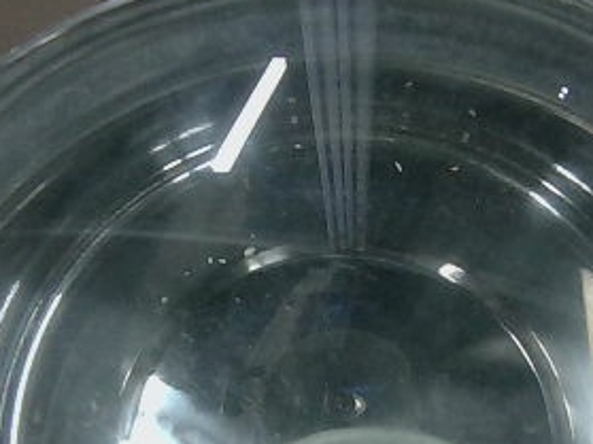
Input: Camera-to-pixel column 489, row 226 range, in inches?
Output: 8.3 inches
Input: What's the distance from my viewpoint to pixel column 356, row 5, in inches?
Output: 7.5 inches
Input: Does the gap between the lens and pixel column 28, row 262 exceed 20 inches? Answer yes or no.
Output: no
